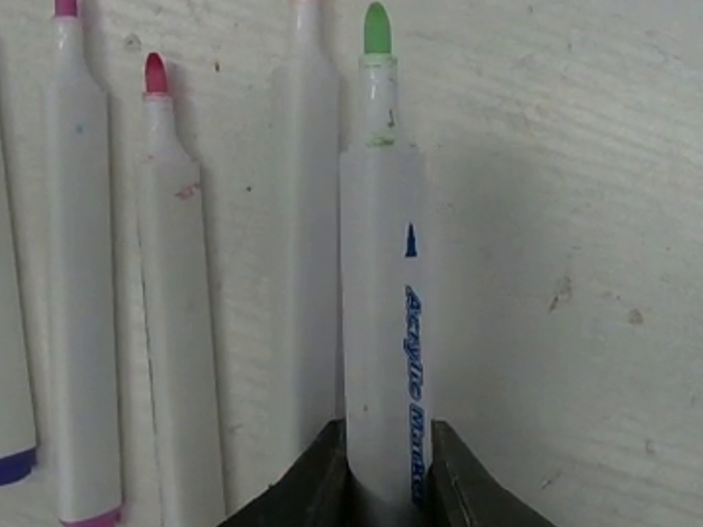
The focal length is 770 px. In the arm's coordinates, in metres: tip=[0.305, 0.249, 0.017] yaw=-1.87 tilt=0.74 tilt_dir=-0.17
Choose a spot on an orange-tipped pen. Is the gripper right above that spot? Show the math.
Orange-tipped pen: pixel (312, 224)
Where the gripper would land: (388, 406)
Error right in the picture ≈ -0.015 m
Error up in the picture ≈ 0.035 m
Picture right, in the arm's axes = (cos(yaw), sin(yaw)) = (cos(-1.87), sin(-1.87)) = (-0.295, -0.956)
Picture up, in the arm's axes = (-sin(yaw), cos(yaw)) = (0.956, -0.295)
Move = error right × picture right + error up × picture up = -0.015 × (-0.295, -0.956) + 0.035 × (0.956, -0.295) = (0.038, 0.004) m
Goal = tip + move = (0.305, 0.249) + (0.038, 0.004) = (0.343, 0.253) m
Distance to move = √(0.038² + 0.004²) = 0.038 m
Lined up (within 0.02 m)? 0.038 ≥ 0.02, so no
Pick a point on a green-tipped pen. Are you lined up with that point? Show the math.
Green-tipped pen: pixel (384, 283)
Where the gripper would land: (388, 406)
Error right in the picture ≈ 0.003 m
Error up in the picture ≈ 0.027 m
Picture right, in the arm's axes = (cos(yaw), sin(yaw)) = (cos(-1.87), sin(-1.87)) = (-0.295, -0.956)
Picture up, in the arm's axes = (-sin(yaw), cos(yaw)) = (0.956, -0.295)
Move = error right × picture right + error up × picture up = 0.003 × (-0.295, -0.956) + 0.027 × (0.956, -0.295) = (0.025, -0.011) m
Goal = tip + move = (0.305, 0.249) + (0.025, -0.011) = (0.330, 0.238) m
Distance to move = √(0.025² + (-0.011)²) = 0.027 m
Lined up (within 0.02 m)? 0.027 ≥ 0.02, so no
